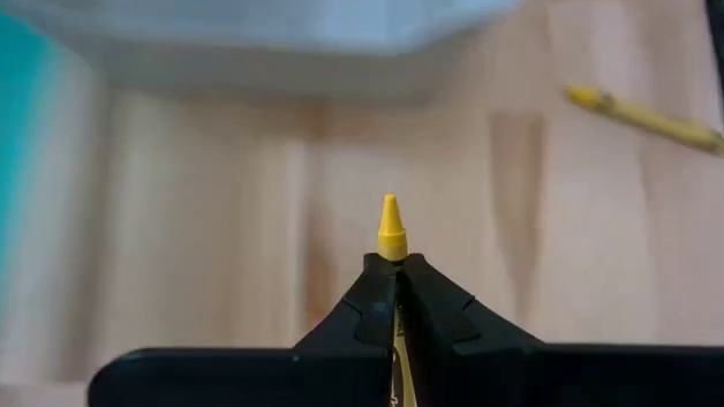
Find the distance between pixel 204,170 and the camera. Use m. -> Roughly 0.186 m from the viewpoint.
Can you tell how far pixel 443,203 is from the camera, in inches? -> About 7.5 in from the camera.
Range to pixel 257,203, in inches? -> It's about 7.3 in away.
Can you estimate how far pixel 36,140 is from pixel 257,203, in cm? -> Approximately 11.4 cm.
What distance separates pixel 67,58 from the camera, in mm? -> Roughly 191 mm from the viewpoint.
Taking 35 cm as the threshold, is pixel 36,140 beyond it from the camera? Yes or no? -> No
